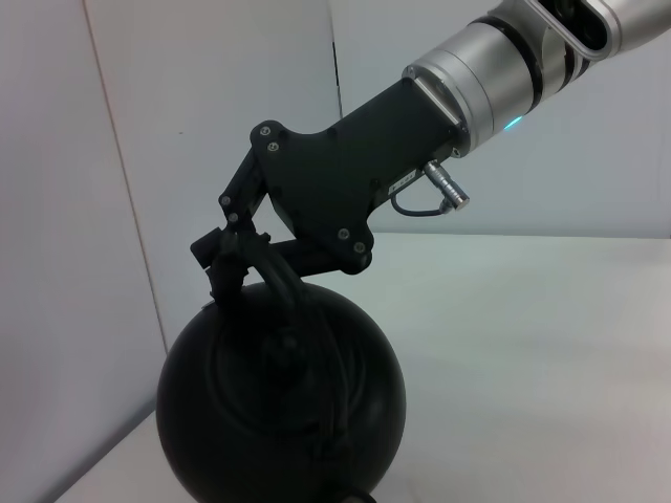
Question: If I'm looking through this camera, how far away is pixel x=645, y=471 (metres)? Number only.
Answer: 0.400

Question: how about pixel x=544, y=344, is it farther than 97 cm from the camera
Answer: nope

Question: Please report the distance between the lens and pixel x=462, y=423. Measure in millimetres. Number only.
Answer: 466

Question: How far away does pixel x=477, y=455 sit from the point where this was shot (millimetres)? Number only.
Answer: 434

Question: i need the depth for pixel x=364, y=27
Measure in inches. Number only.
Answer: 31.1

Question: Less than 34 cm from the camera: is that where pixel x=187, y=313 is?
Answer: nope

